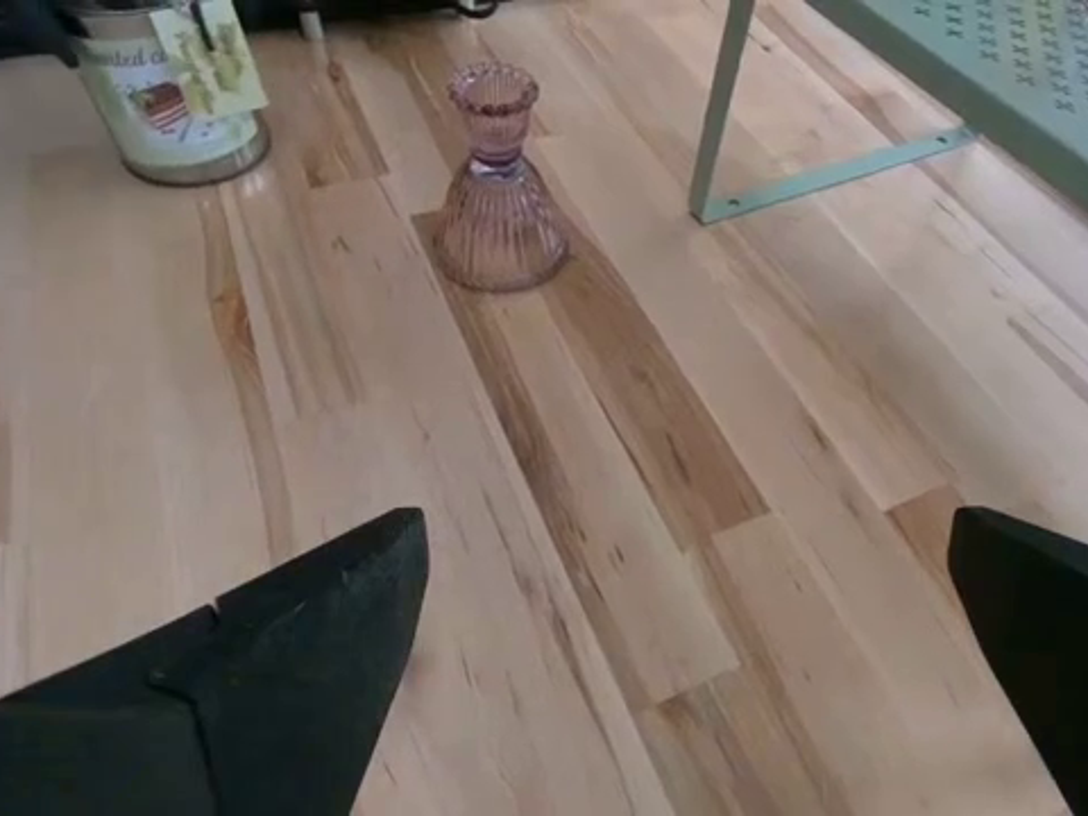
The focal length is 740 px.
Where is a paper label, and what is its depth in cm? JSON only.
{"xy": [209, 60], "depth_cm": 35.4}
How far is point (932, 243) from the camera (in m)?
0.422
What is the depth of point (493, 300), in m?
0.363
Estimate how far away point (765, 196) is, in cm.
43.4
